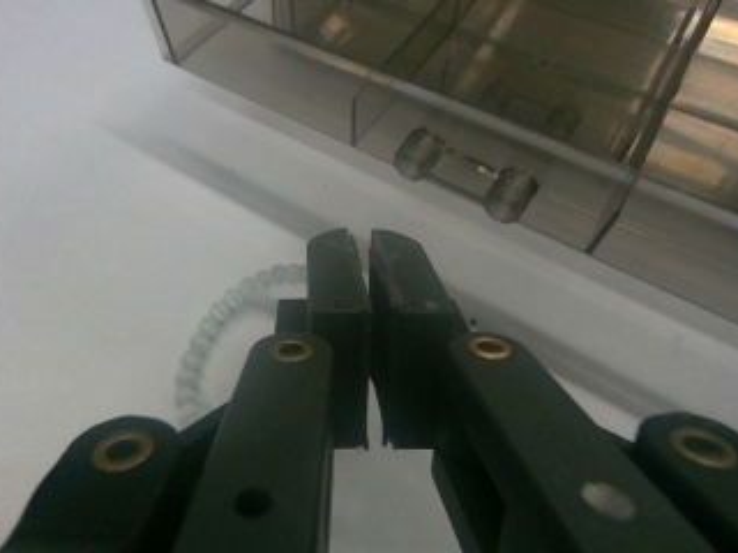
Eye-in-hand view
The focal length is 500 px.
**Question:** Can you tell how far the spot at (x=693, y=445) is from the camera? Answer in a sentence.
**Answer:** That's 6.1 centimetres.

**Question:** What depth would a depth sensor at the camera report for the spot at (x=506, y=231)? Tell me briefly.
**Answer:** 18.0 centimetres or so.

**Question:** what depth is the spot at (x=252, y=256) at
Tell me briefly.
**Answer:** 16.5 centimetres from the camera.

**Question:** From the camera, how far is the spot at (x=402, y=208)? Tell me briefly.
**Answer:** Estimated at 18.2 centimetres.

